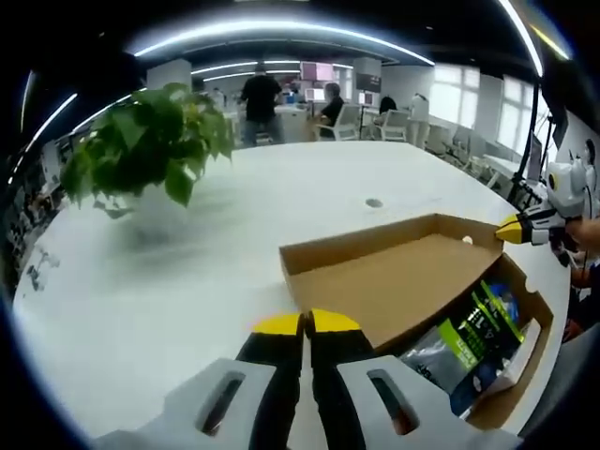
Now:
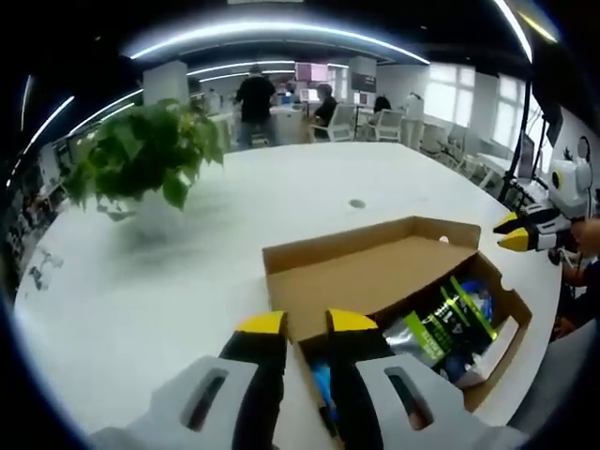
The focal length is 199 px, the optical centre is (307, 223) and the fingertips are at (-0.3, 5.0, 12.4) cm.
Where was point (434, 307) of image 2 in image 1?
[467, 313]
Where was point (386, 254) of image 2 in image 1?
[412, 255]
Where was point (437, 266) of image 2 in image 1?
[468, 269]
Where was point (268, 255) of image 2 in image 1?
[286, 254]
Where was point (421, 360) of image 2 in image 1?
[455, 369]
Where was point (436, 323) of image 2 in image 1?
[469, 330]
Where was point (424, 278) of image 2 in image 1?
[458, 283]
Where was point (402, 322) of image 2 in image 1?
[436, 330]
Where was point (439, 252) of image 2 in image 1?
[463, 253]
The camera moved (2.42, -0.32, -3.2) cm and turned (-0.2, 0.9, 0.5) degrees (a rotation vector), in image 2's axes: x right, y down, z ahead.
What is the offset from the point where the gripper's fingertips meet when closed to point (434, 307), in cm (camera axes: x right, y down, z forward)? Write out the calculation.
In image 1: (467, 313)
Lens distortion: too large to triangulate
Depth ≈ 18.9 cm
Right of the camera ≈ 15.5 cm
Down from the camera ≈ 10.3 cm
From the fingertips = (right, down, depth) - fingertips = (15.5, 10.3, 18.9) - (-0.3, 5.0, 12.4) = (15.8, 5.3, 6.5) cm
Would closing now pinch that exact spot? no
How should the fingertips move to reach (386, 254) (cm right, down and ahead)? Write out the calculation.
In image 1: (412, 255)
Lens distortion: too large to triangulate
Depth ≈ 29.5 cm
Right of the camera ≈ 12.6 cm
Down from the camera ≈ 4.9 cm
From the fingertips = (right, down, depth) - fingertips = (12.6, 4.9, 29.5) - (-0.3, 5.0, 12.4) = (12.9, -0.1, 17.1) cm
Would closing now pinch that exact spot? no
